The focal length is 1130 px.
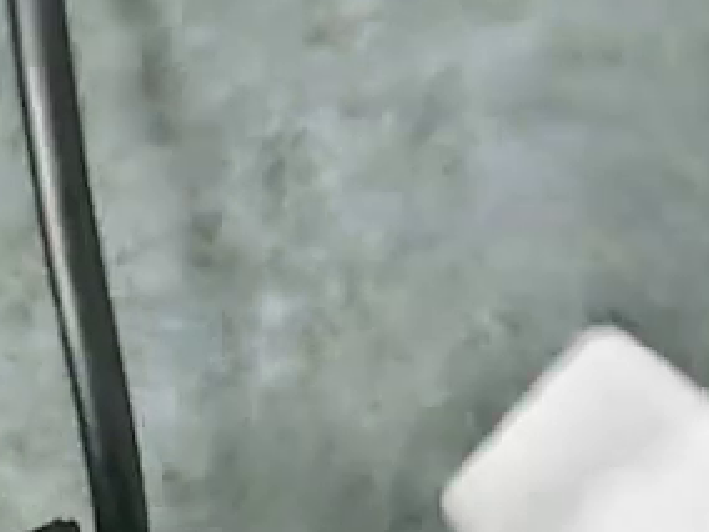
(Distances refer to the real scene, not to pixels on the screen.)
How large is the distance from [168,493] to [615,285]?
0.224 feet

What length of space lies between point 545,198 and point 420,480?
4.3 cm

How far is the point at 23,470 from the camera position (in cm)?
14.7

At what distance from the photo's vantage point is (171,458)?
15.2 cm

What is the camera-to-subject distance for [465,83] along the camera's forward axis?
0.152 m

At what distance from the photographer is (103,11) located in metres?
0.136

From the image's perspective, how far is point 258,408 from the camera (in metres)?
0.154

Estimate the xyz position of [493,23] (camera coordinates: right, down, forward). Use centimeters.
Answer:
(1.7, -3.0, 15.2)

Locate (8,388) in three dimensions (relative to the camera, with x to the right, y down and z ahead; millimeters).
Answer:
(-45, 16, 144)

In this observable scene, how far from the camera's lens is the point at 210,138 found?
14.2cm

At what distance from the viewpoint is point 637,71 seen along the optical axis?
15.9cm

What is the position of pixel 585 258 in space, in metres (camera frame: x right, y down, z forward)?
(0.031, -0.001, 0.163)

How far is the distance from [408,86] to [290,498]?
0.191 feet

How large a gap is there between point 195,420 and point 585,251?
2.28 inches

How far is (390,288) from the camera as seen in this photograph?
0.507 ft

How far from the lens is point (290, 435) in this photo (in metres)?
0.156

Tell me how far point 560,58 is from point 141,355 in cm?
6.6

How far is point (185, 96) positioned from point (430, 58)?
0.104 feet
